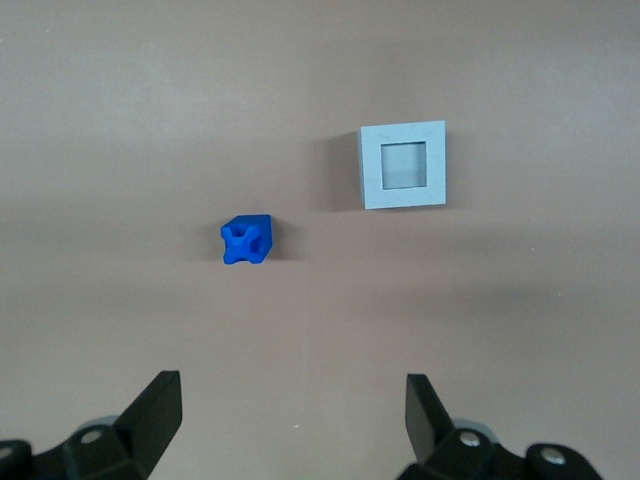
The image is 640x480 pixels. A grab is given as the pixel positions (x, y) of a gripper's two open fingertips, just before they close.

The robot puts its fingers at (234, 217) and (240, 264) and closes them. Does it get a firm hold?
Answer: Yes

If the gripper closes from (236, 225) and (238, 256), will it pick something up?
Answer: No

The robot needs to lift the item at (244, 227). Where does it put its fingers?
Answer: [[243, 275], [248, 207]]

